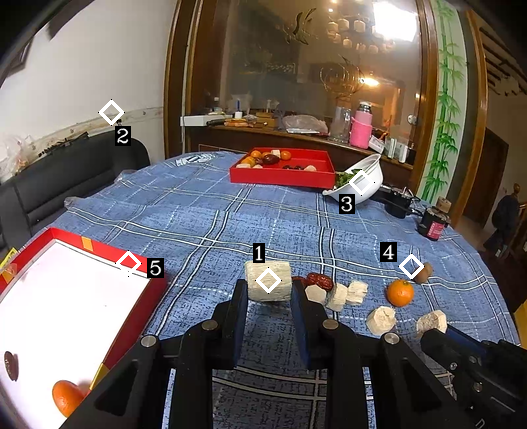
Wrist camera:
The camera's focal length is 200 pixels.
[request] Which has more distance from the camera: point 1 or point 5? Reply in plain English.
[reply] Between point 1 and point 5, the one that lies farther from the camera is point 5.
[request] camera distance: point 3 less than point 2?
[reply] yes
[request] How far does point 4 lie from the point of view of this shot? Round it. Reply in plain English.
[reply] The camera sees point 4 at a depth of 0.25 m.
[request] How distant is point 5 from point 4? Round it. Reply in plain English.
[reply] Between point 4 and point 5, the distance is 0.38 m.
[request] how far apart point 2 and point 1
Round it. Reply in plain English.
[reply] As the crow flies, point 2 to point 1 is 1.56 m.
